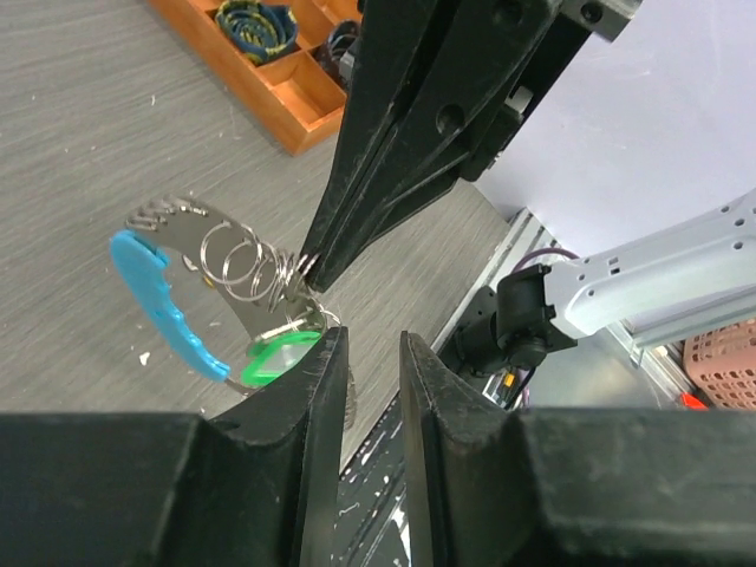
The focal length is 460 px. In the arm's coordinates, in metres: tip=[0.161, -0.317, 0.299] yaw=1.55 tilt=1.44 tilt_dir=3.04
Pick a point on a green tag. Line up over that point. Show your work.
Green tag: pixel (274, 357)
Where the gripper would land: (189, 465)
Gap right in the image ≈ -0.018 m, ignoring height (the point only appears right of the landing spot because of the viewpoint)
Gap up in the image ≈ 0.004 m
Image right, in the arm's axes = (cos(yaw), sin(yaw)) = (cos(1.55), sin(1.55)) = (0.021, 1.000)
Image up, in the arm's axes = (-sin(yaw), cos(yaw)) = (-1.000, 0.021)
Move = gap right · image right + gap up · image up = -0.018 · (0.021, 1.000) + 0.004 · (-1.000, 0.021) = (-0.004, -0.018) m
Goal = tip + move = (0.161, -0.317) + (-0.004, -0.018) = (0.157, -0.335) m
Distance to move = √((-0.004)² + (-0.018)²) = 0.018 m
Lined up before moving (within 0.02 m)? 0.018 < 0.02, so yes
